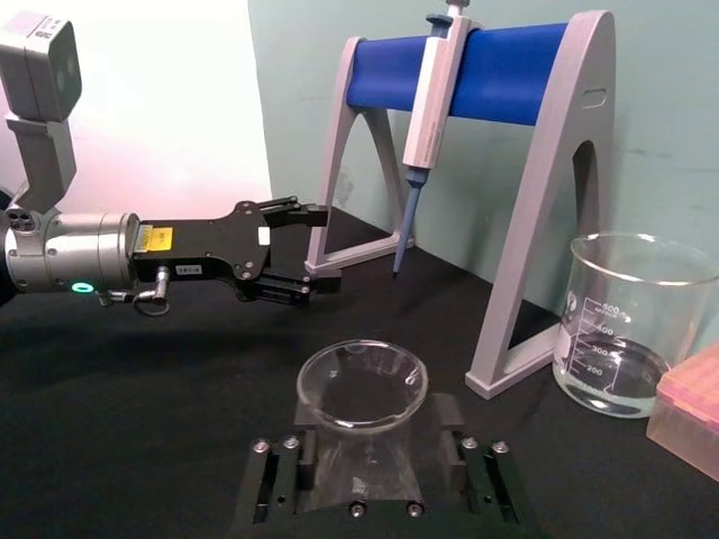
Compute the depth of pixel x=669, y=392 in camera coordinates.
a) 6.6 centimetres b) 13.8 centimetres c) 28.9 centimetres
c
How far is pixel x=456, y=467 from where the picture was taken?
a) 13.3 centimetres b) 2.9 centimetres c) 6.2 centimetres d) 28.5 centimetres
a
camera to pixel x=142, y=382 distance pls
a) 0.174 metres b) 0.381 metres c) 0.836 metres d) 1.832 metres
b
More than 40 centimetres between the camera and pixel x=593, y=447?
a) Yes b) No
b
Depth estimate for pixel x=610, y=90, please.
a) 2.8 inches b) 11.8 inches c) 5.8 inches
b
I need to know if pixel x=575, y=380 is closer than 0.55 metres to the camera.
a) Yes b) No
a
